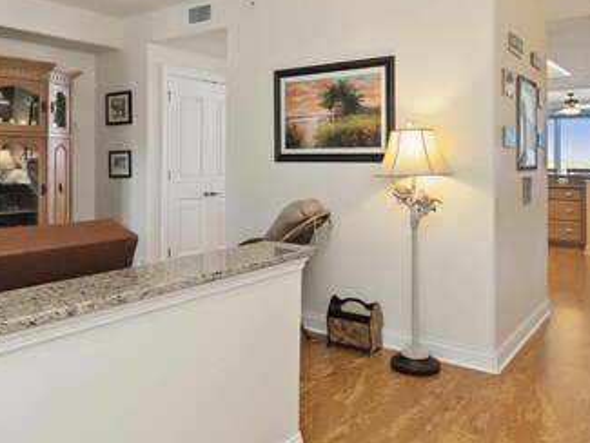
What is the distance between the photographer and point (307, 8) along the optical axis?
398 cm

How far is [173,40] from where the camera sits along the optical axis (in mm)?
4995

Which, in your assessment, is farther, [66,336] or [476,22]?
[476,22]

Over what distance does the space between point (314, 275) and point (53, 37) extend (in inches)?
124

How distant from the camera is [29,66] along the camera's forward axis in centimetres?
439

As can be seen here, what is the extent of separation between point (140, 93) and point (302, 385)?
10.9 feet

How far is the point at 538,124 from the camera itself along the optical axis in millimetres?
4402

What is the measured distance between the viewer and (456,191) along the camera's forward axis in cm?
350

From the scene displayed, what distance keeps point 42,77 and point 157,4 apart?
1194 mm

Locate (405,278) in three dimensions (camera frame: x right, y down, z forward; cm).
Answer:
(71, 37, 372)

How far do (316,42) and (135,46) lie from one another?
2.14 meters

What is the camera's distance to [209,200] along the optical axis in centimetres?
587

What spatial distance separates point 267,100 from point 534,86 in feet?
6.58

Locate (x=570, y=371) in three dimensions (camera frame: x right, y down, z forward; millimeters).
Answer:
(1594, 863, 3409)

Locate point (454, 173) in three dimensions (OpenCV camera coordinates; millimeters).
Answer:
(975, -305, 3489)

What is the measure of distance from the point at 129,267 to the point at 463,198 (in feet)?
7.57

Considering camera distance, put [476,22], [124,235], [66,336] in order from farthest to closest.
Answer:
[476,22] > [124,235] > [66,336]

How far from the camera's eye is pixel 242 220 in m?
4.49

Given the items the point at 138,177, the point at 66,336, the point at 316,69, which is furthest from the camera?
the point at 138,177

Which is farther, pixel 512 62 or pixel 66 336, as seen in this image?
pixel 512 62

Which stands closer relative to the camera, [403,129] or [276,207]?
[403,129]

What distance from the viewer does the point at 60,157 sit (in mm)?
4735

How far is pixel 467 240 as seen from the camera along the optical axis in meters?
3.49
